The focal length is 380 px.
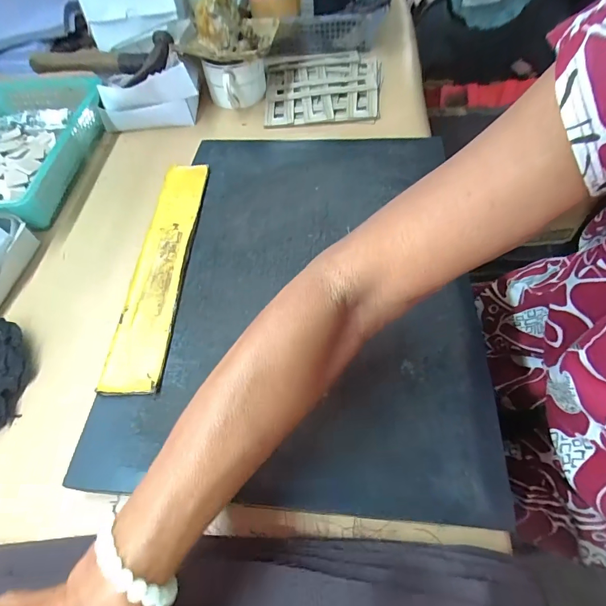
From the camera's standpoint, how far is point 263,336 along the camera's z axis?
200 millimetres

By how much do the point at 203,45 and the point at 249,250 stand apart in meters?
0.310

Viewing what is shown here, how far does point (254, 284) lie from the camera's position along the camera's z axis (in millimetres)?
343

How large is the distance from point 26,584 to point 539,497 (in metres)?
0.424

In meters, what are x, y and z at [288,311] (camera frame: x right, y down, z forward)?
(-0.008, 0.004, 0.206)

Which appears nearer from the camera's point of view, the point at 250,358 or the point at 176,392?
the point at 250,358

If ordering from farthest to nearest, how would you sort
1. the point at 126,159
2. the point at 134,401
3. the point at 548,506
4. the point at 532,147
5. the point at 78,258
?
1. the point at 126,159
2. the point at 78,258
3. the point at 548,506
4. the point at 134,401
5. the point at 532,147

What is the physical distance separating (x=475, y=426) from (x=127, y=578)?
0.723 ft

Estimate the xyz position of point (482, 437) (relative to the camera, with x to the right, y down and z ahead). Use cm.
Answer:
(12.2, 9.1, 25.7)

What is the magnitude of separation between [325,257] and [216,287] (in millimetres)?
145

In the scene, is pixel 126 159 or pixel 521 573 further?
pixel 126 159

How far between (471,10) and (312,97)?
47.5 centimetres

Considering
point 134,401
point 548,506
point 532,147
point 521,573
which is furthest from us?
point 548,506

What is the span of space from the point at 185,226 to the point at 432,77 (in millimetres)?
834

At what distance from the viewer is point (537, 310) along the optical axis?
1.316 ft

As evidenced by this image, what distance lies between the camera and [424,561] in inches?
9.10

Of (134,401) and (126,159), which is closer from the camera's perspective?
(134,401)

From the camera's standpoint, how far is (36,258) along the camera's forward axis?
0.416 metres

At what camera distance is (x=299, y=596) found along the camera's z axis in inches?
8.63

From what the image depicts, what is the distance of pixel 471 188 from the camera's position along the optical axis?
0.584 ft

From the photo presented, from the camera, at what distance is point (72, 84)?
1.632 feet

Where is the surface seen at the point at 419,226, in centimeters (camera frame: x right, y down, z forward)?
(5.9, -3.9, 19.2)

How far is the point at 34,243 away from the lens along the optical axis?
1.352ft
